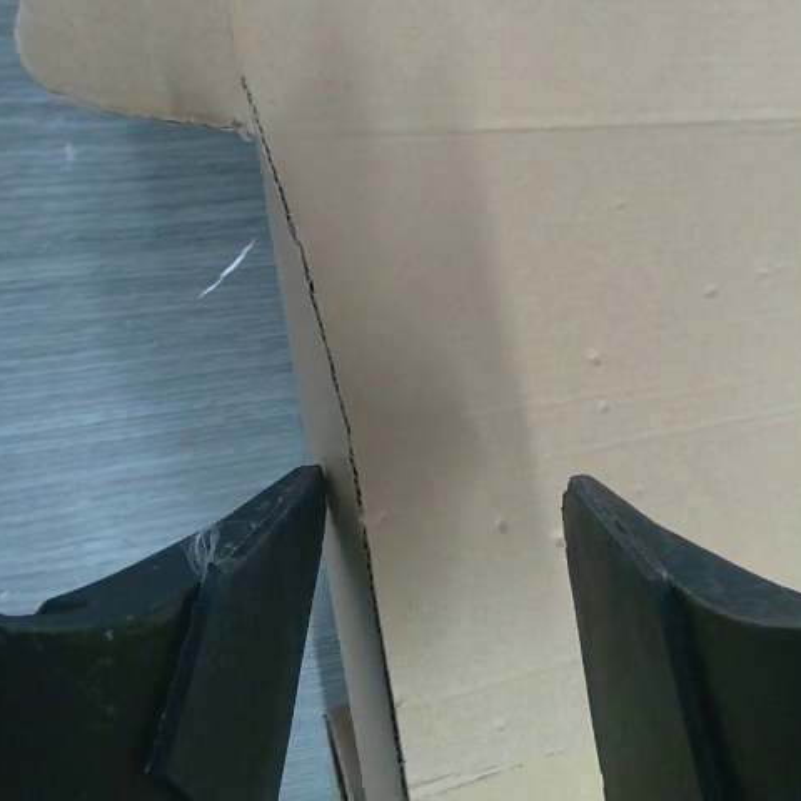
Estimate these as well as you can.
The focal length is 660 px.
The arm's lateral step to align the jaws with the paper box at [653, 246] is 7 cm to the right.
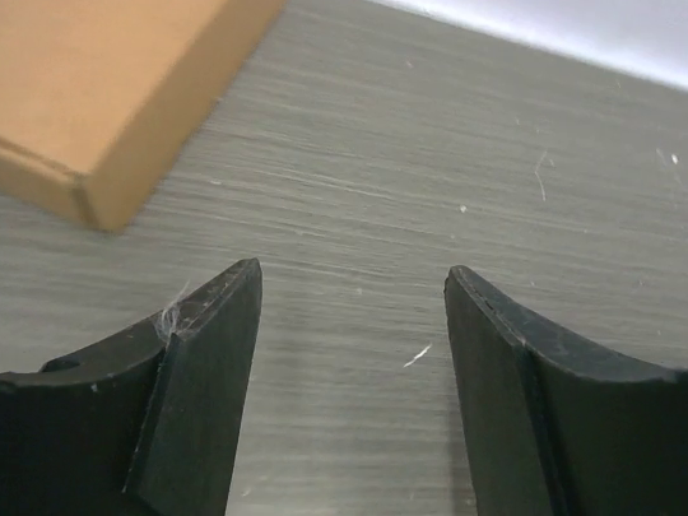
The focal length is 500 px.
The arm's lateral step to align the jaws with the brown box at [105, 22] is 15 cm to the left.
